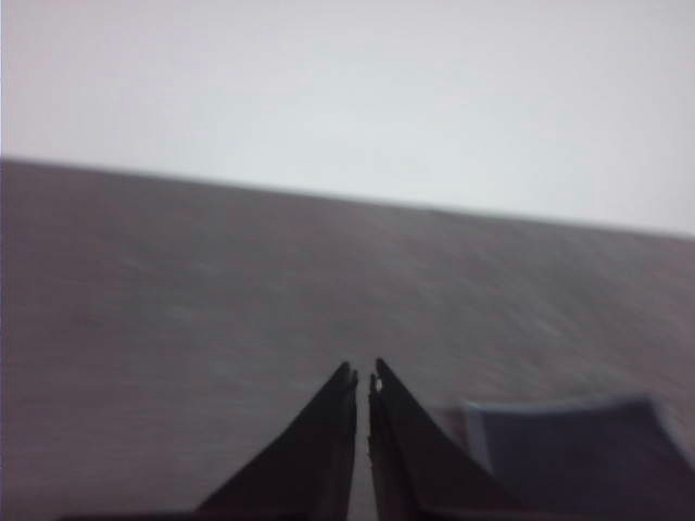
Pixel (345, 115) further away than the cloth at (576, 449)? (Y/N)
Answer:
Y.
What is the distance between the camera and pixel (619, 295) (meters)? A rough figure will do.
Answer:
0.75 m.
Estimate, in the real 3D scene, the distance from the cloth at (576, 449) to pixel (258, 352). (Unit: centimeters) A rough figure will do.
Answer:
32 cm.
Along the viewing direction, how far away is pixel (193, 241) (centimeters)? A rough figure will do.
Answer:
59 cm.
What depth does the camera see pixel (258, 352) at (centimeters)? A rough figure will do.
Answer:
47 cm.
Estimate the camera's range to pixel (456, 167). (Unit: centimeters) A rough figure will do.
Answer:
78 cm.
